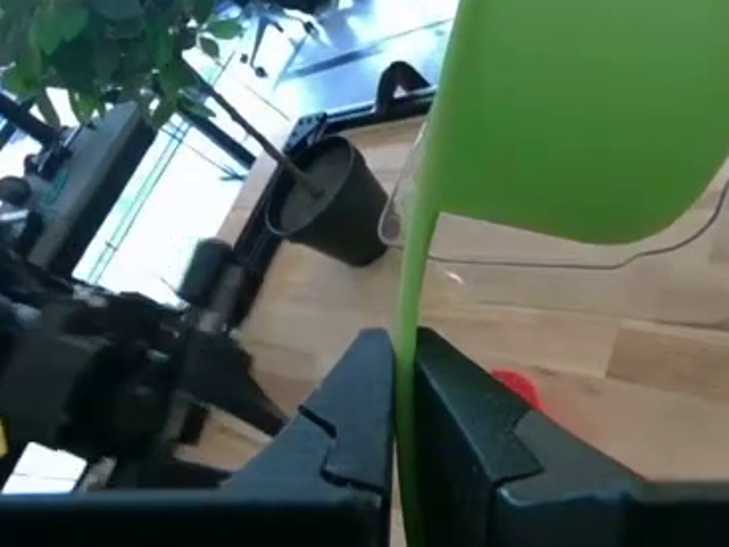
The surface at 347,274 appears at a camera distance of 27.4 in.
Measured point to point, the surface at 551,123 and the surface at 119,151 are 43.2 in apart.
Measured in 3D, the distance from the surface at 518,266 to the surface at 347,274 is 8.3 in.
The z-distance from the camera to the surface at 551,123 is 3.7 in.
